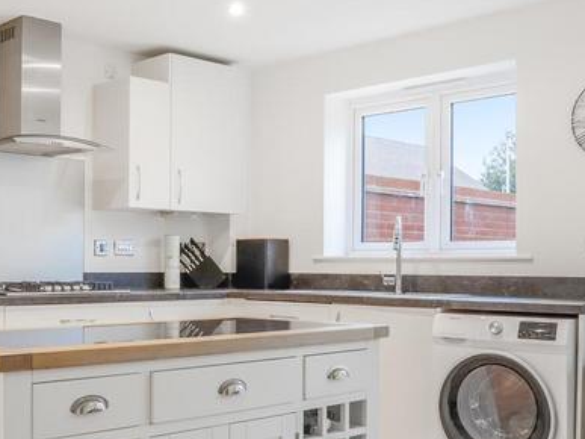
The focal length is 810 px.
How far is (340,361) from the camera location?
2516mm

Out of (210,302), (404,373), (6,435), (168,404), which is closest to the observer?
(6,435)

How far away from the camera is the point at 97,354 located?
1.83m

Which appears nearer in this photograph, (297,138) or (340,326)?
(340,326)

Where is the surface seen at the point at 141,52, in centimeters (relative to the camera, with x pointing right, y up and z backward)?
(-96, 104, -508)

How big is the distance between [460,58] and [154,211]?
2.00 meters

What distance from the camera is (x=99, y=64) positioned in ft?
16.0

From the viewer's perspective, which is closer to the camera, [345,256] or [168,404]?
[168,404]

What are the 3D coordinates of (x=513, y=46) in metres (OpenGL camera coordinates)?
(1.10, 0.88, -4.51)

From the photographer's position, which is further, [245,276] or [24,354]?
[245,276]

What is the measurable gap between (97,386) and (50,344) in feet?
0.50

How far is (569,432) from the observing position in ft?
11.5

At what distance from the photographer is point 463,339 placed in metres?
3.74

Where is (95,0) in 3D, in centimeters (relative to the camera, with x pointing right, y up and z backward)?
(-99, 109, -405)

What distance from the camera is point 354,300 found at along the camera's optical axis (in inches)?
167

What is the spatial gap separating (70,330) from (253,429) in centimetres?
57

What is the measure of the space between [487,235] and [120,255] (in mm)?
2140

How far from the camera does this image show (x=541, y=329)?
3549 millimetres

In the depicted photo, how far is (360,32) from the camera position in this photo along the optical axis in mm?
4815

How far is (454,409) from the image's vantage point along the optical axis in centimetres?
377

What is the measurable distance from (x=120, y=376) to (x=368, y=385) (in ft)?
3.24

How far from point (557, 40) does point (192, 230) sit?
243 centimetres

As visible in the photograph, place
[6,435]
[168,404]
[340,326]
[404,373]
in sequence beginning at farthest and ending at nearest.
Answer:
[404,373] → [340,326] → [168,404] → [6,435]
